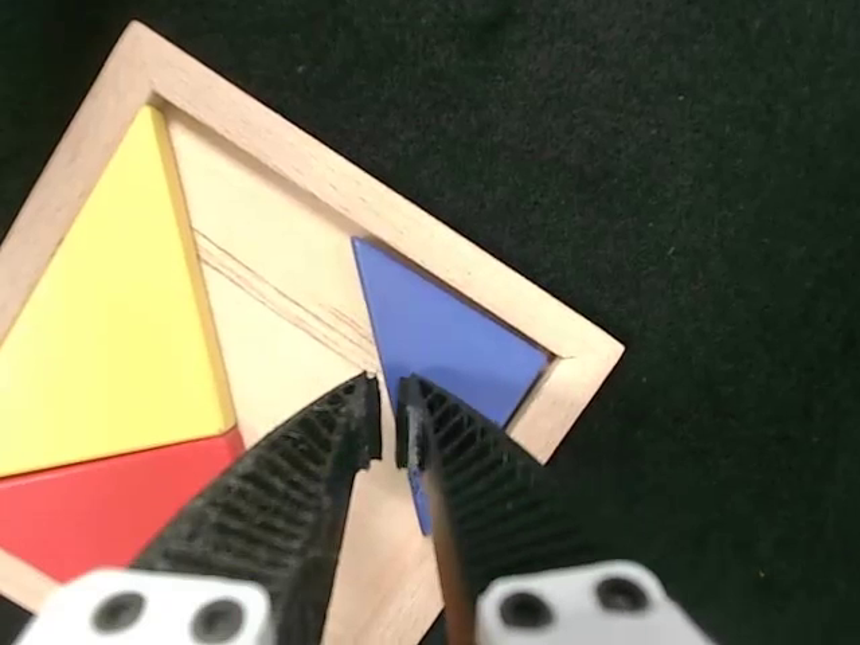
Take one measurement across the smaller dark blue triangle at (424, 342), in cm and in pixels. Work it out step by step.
True span ≈ 2.6 cm
Opposite edges: (390, 397), (453, 296)
Span in the image = √((453 − 390)² + (397 − 296)²) = 119 px
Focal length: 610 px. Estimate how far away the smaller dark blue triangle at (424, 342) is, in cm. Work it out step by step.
Distance from the camera = focal length × true span / span in the image = 610 × 2.6 / 119 = 13.3 cm
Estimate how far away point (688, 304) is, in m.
0.139
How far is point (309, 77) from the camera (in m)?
0.132
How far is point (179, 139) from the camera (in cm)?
13.2
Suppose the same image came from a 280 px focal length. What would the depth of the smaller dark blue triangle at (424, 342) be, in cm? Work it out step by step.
Distance from the camera = focal length × true span / span in the image = 280 × 2.6 / 119 = 6.1 cm
